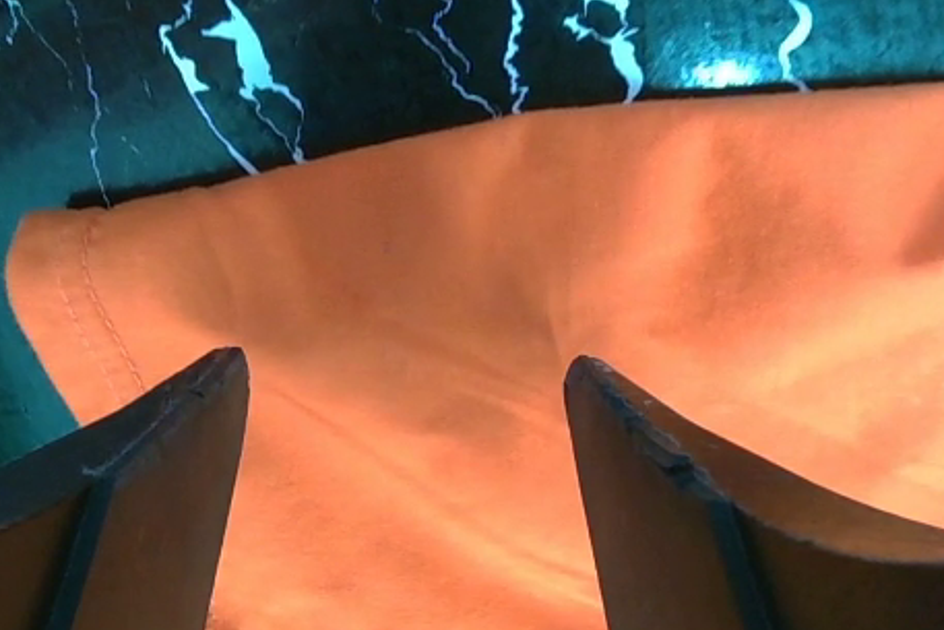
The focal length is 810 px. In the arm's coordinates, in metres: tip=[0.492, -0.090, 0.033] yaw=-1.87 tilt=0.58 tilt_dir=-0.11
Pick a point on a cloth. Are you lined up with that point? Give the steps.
Cloth: pixel (432, 286)
Spot straight below the gripper: (413, 354)
Gap right in the picture: about 0.004 m
Gap up in the picture: about 0.015 m
Picture right, in the arm's axes = (cos(yaw), sin(yaw)) = (cos(-1.87), sin(-1.87)) = (-0.295, -0.956)
Picture up, in the arm's axes = (-sin(yaw), cos(yaw)) = (0.956, -0.295)
Move = gap right * picture right + gap up * picture up = 0.004 * (-0.295, -0.956) + 0.015 * (0.956, -0.295) = (0.013, -0.008) m
Goal = tip + move = (0.492, -0.090) + (0.013, -0.008) = (0.505, -0.098) m
Distance to move = sqrt(0.013^2 + (-0.008)^2) = 0.015 m
Lined up (within 0.02 m)? 0.015 < 0.02, so yes
